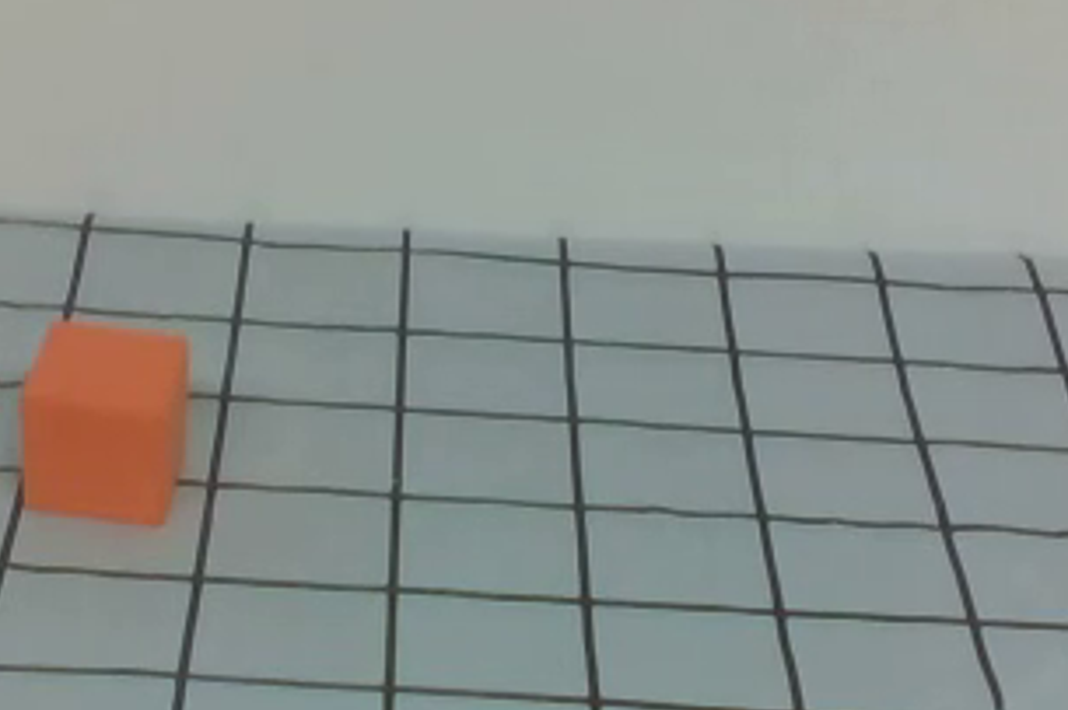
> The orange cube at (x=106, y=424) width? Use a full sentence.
The orange cube at (x=106, y=424) measures 4.1 centimetres across.
